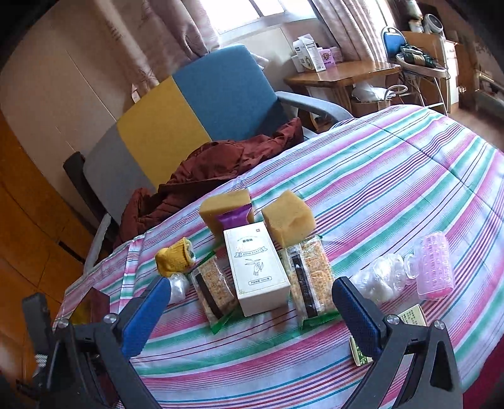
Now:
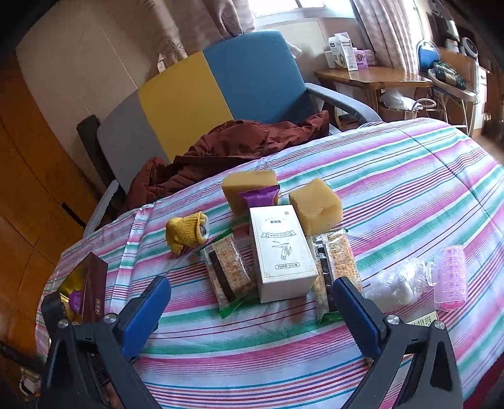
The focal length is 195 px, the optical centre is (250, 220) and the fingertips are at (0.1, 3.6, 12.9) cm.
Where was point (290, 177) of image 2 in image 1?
[265, 192]
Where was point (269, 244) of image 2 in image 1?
[242, 263]
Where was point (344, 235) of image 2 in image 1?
[318, 242]
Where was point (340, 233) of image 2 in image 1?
[314, 240]
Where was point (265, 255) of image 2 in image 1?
[239, 274]
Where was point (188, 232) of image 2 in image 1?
[178, 258]
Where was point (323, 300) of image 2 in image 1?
[301, 307]
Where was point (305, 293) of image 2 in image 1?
[284, 303]
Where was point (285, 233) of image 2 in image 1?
[256, 250]
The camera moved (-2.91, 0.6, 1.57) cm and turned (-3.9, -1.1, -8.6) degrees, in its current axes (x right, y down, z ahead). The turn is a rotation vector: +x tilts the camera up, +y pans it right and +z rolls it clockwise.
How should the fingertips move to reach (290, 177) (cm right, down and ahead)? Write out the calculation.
Same point in image 1: (265, 192)
Lens distortion: too large to triangulate
Depth ≈ 33.3 cm
Right of the camera ≈ 7.1 cm
Down from the camera ≈ -7.6 cm
From the fingertips = (right, down, depth) - fingertips = (7.1, -7.6, 33.3) - (0.1, 3.6, 12.9) = (7.0, -11.2, 20.4) cm
Would the fingertips close on that exact spot? no
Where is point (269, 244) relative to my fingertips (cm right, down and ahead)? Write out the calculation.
Same point in image 1: (242, 263)
Lens distortion: small
Corrected for the turn = (242, 263) rotated by (3.9, 1.1, 8.6) degrees = (241, 248)
Parallax in x = 241 - 269 = -28 px
Pixels from centre = 241 - 250 = -9 px
Depth = (focal length × move right - pixels from centre × move ahead) / parallax = (195 × (-2.91) - (-9) × 1.57) / (-28) = (-567.45 - (-14.13)) / (-28) = -553.32 / (-28) = 19.8 cm
Right of the camera = (x - centre x) × depth / focal length = (269 - 250) × 19.8 / 195 = 1.9 cm
Down from the camera = (y - centre y) × depth / focal length = (244 - 220) × 19.8 / 195 = 2.4 cm
From the fingertips = (right, down, depth) - fingertips = (1.9, 2.4, 19.8) - (0.1, 3.6, 12.9) = (1.8, -1.2, 6.9) cm
Would the fingertips close on that exact spot? no
